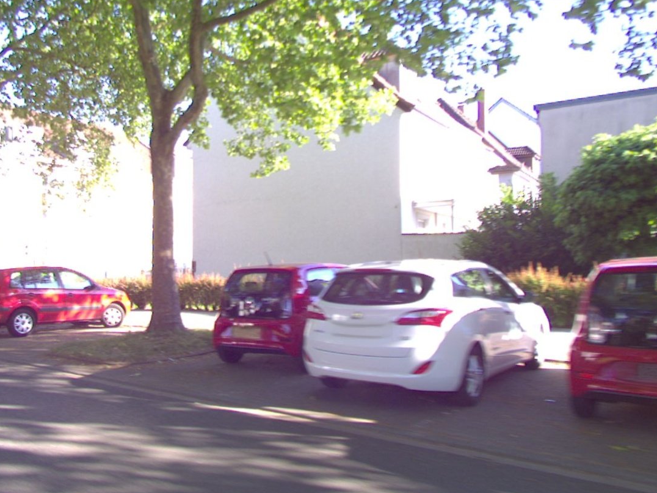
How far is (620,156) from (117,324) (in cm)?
1222

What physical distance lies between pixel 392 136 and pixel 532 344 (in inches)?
602

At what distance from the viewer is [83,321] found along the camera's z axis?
542 inches

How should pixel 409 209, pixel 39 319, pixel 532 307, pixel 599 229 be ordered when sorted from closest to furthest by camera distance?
pixel 532 307, pixel 39 319, pixel 599 229, pixel 409 209

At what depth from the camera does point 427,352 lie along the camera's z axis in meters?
5.87

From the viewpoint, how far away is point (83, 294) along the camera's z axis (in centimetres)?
1371

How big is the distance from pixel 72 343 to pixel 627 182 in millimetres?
12148

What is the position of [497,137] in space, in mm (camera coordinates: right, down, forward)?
(12541, -7983, 48641)

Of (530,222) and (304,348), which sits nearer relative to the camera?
(304,348)

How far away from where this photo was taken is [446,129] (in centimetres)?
2564

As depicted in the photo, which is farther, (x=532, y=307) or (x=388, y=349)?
(x=532, y=307)

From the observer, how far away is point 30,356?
9734mm

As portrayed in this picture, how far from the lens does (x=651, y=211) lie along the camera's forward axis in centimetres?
1405

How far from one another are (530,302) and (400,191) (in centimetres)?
1453

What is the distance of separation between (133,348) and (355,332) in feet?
15.2

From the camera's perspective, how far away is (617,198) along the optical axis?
14.1m

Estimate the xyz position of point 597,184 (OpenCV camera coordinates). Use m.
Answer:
(5.86, -1.32, 14.47)

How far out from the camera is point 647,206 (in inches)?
572

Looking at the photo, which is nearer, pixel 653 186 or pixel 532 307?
pixel 532 307

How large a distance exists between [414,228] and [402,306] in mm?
17703

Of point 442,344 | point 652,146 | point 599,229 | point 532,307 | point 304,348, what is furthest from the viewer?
point 599,229

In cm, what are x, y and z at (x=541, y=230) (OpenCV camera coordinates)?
(607, -44, 1870)

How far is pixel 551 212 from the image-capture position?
57.0 feet
